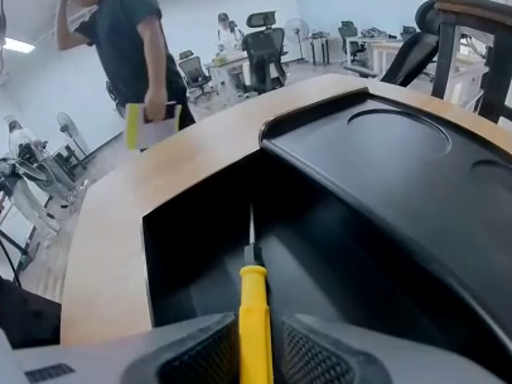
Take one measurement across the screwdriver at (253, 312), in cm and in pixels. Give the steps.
Actual size ≈ 1.9 cm
Edges: (238, 313), (270, 312)
Size in the image = sqrt((270 - 238)^2 + (313 - 312)^2) = 32 px
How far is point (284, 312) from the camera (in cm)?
12.2
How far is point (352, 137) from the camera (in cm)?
12.6
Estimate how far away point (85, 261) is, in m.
0.217
